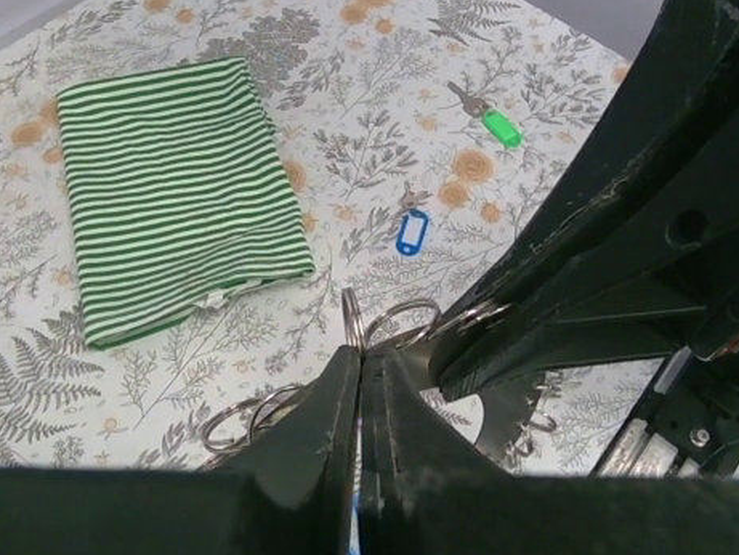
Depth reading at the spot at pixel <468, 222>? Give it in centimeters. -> 58.1
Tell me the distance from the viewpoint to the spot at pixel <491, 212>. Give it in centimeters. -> 58.7
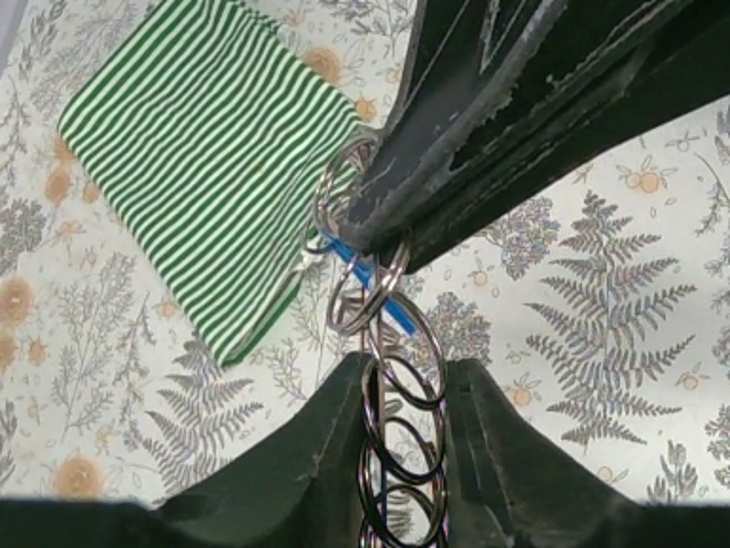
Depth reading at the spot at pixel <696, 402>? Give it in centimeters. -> 41.1
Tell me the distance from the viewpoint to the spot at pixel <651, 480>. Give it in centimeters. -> 41.3
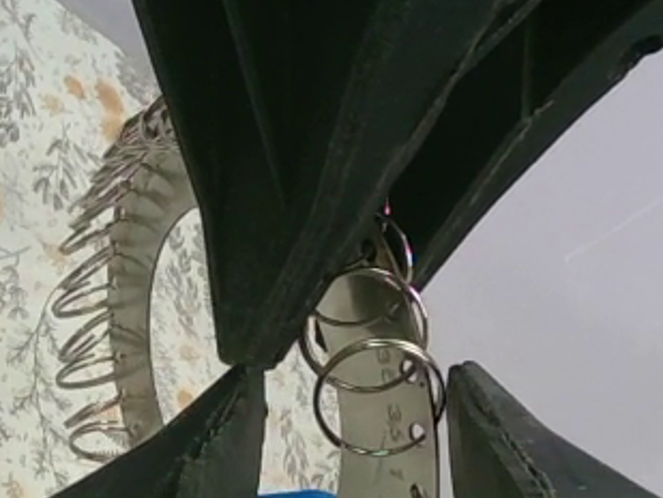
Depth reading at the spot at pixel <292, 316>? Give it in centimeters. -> 14.1
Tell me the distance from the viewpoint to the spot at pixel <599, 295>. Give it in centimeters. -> 80.9
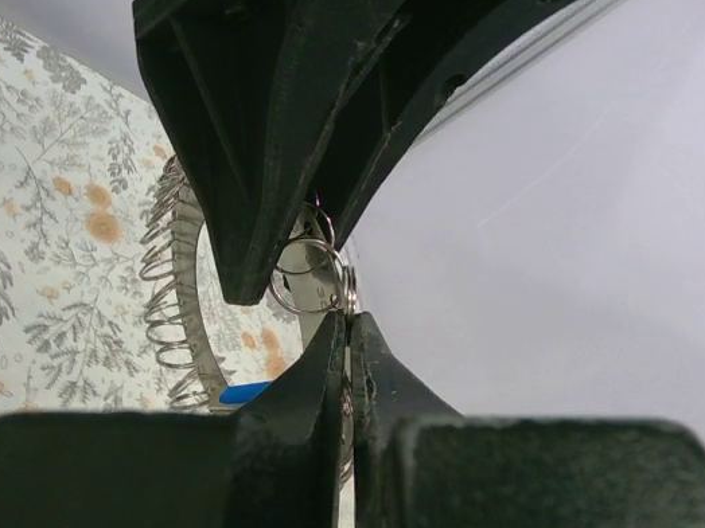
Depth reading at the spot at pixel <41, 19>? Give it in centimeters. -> 63.9
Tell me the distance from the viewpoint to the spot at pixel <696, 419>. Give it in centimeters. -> 60.5
